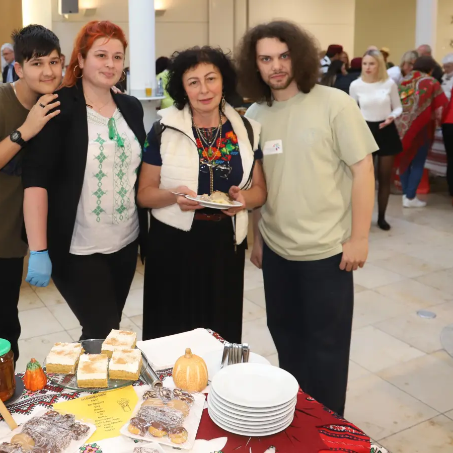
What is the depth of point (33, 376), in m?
1.55
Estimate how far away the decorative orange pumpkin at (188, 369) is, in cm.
154.4
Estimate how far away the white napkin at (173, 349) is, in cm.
175.5
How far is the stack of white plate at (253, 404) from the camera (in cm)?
139.4
